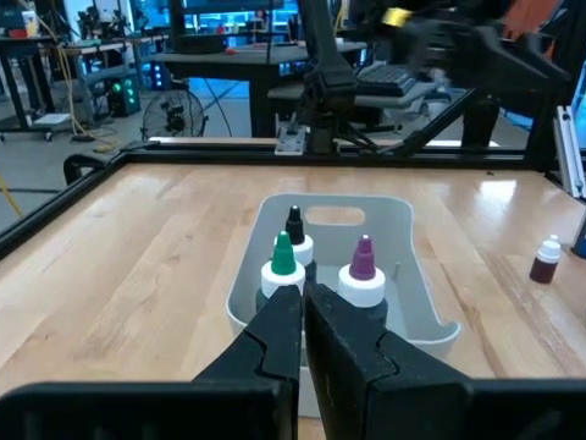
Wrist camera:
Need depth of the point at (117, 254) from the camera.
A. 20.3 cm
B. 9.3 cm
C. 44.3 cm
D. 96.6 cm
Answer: C
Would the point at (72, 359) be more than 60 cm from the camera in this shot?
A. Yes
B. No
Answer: B
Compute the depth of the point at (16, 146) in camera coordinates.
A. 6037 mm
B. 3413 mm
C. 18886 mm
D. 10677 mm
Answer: B
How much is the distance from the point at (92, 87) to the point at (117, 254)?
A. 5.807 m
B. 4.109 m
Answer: B
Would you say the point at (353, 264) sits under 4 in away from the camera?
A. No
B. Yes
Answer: A
